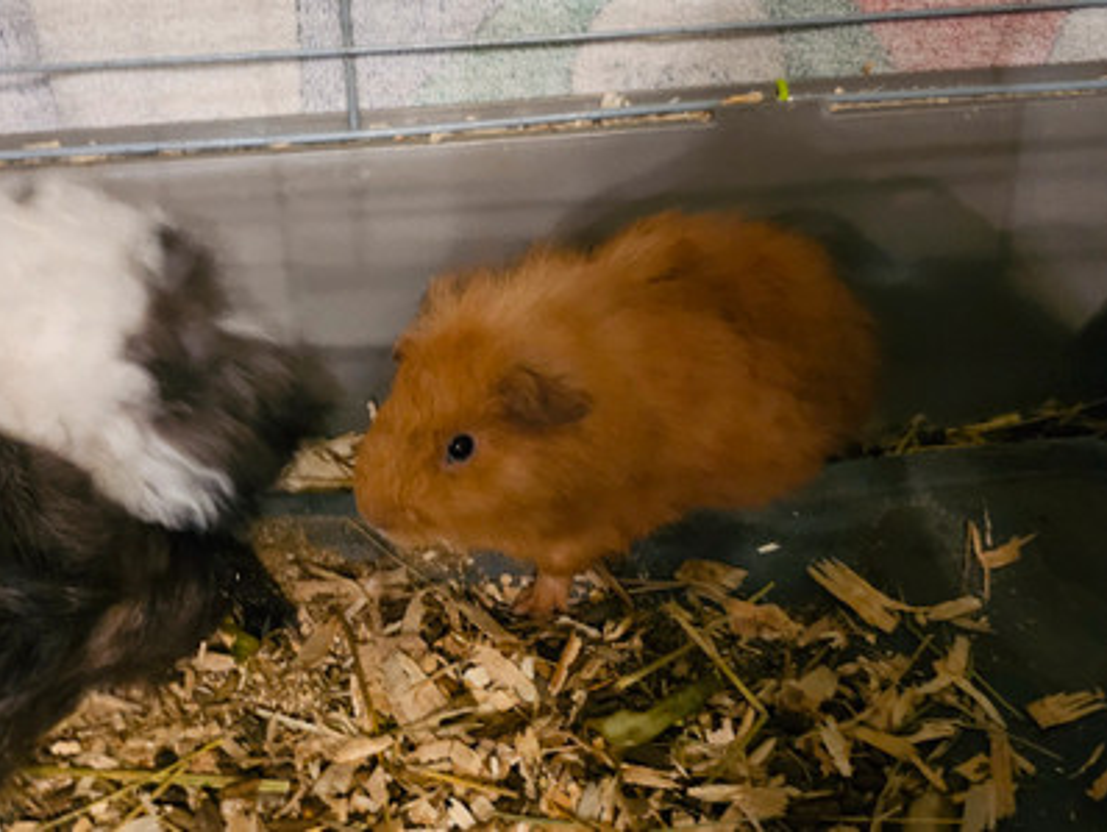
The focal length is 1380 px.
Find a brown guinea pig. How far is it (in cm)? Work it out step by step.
Location: (616, 396)
Edge pixels: (354, 485), (866, 313)
Apparent span = sqrt((866 - 354)^2 + (485 - 313)^2) = 540 px
Physical span: about 20.6 cm
Distance = focal length * physical span / apparent span = 1380 * 20.6 / 540 = 52.6 cm
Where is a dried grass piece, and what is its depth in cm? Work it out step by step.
Location: (655, 716)
Edge pixels: (602, 738), (718, 685)
Apparent span = sqrt((718 - 602)^2 + (738 - 685)^2) = 128 px
Physical span: about 5.0 cm
Distance = focal length * physical span / apparent span = 1380 * 5.0 / 128 = 53.9 cm
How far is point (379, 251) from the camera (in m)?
0.64
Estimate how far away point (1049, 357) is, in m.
0.68
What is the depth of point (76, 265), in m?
0.56
